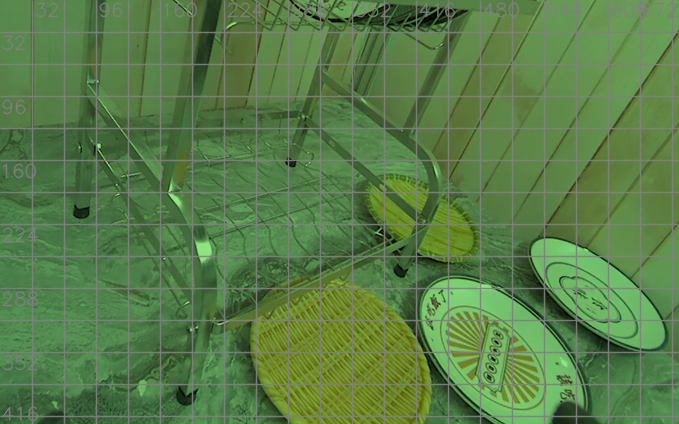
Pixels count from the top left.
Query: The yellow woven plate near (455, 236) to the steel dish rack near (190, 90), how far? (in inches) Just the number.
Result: 19.3
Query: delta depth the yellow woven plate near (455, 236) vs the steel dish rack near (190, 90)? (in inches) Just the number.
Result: 15.8
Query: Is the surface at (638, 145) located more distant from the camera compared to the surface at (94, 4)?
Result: yes
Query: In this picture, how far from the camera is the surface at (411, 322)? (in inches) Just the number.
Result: 22.3
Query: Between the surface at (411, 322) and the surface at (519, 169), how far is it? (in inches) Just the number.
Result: 16.6
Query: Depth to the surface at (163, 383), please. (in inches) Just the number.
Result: 15.8
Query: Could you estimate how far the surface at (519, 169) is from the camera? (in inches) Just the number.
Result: 33.9
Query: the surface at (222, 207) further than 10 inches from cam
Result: yes
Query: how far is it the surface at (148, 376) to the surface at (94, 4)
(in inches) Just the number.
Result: 11.5
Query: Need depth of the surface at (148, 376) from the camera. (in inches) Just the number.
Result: 15.9
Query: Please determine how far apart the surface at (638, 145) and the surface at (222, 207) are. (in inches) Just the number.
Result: 24.3
